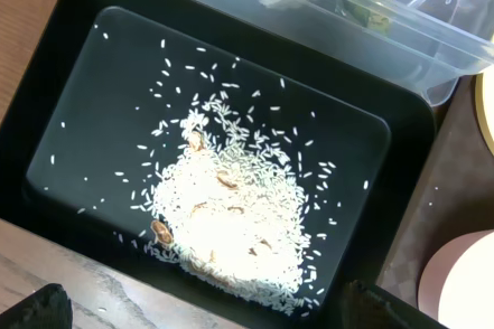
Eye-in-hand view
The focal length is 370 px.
> How far does the hand have to reach forward to get level with the black tray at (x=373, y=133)? (in inches)
8 inches
> Sideways distance, fingertips to the black tray? (in inches)
right by 5 inches
